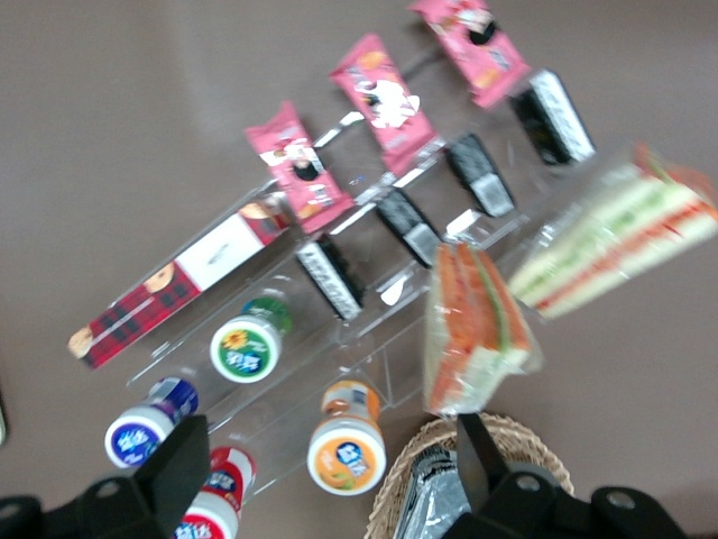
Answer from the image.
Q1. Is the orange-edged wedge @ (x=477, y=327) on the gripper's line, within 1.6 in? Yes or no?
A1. no

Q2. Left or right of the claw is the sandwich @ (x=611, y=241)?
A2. right

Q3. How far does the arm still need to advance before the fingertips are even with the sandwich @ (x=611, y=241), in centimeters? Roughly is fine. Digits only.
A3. 13

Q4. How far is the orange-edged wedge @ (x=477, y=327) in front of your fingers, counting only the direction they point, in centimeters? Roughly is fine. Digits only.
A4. 12

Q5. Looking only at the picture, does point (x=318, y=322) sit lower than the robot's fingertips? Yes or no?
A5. no

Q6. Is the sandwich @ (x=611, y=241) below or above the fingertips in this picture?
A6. above

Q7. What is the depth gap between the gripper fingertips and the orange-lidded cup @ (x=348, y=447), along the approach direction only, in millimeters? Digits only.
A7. 139

